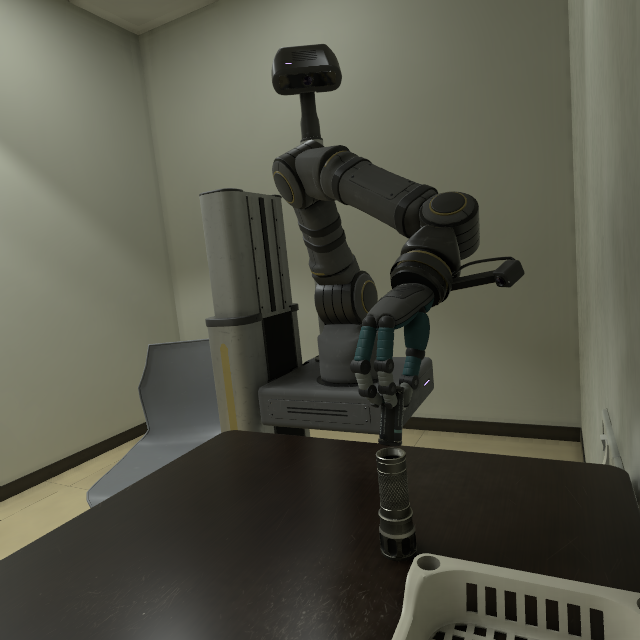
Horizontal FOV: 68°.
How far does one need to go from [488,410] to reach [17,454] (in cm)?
250.3

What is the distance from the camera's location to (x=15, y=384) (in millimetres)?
2441

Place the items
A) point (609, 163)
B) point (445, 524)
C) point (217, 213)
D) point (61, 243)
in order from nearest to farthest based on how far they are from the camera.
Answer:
point (445, 524) → point (609, 163) → point (217, 213) → point (61, 243)

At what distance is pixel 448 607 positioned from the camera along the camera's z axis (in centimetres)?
35.8

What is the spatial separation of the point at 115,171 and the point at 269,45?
1.249 metres

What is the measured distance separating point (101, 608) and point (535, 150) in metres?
2.476

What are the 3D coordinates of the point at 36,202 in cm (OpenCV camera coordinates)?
(-155.2, -64.3, 257.0)

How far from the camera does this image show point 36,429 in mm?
2530

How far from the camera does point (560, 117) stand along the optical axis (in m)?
2.204

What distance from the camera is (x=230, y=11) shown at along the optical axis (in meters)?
2.893

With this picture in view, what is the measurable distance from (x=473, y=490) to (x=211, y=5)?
334.8cm

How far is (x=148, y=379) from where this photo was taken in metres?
1.655

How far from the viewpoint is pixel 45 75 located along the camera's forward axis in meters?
2.639

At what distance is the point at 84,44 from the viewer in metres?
2.866

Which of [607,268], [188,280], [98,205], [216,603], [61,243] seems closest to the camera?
[216,603]

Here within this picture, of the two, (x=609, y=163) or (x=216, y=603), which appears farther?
(x=609, y=163)

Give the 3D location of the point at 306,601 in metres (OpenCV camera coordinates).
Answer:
(-0.011, 0.238, 0.397)

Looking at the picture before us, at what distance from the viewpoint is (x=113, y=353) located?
2.979 metres

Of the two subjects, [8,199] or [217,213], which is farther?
[8,199]

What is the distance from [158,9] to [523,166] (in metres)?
2.434

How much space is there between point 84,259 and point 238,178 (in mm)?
1071

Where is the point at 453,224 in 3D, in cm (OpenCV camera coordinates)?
(14.2, -10.2, 50.0)

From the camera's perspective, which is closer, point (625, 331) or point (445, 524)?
point (445, 524)
